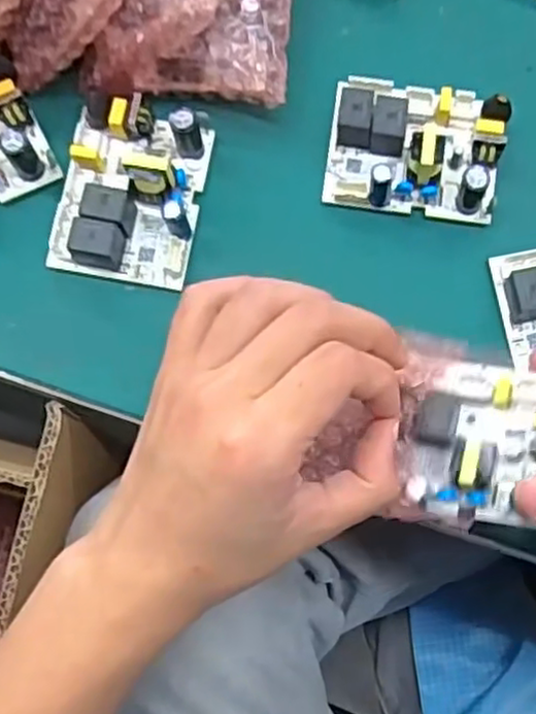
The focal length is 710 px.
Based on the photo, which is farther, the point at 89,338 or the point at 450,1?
the point at 450,1

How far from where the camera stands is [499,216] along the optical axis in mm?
351

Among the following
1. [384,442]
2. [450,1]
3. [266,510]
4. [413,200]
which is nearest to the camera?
[266,510]

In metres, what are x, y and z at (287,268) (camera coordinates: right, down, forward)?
(0.011, -0.040, 0.355)

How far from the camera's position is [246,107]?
374 millimetres

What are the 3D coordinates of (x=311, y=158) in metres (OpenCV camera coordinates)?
(0.023, -0.092, 0.366)

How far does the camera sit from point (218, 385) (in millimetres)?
244

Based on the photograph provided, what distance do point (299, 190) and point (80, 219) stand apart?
0.100 meters

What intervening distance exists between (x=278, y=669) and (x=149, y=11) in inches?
11.91

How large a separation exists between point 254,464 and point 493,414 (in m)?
0.114

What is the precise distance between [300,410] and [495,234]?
16.9 centimetres

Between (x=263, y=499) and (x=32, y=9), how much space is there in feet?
0.803

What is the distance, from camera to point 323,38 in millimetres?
384

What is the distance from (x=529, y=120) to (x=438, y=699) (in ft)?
1.202

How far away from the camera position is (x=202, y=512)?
23.8 centimetres

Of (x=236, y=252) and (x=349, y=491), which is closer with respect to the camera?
(x=349, y=491)

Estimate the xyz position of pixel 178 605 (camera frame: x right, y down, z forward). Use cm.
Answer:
(-3.3, 9.0, 25.3)

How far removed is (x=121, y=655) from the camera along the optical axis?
0.247m

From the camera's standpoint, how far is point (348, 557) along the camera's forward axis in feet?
1.269

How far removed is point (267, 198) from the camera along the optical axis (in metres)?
0.364

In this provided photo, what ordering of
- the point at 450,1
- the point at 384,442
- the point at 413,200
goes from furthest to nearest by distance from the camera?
the point at 450,1 → the point at 413,200 → the point at 384,442

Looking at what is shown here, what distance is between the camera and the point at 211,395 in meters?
0.242

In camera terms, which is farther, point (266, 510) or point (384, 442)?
point (384, 442)
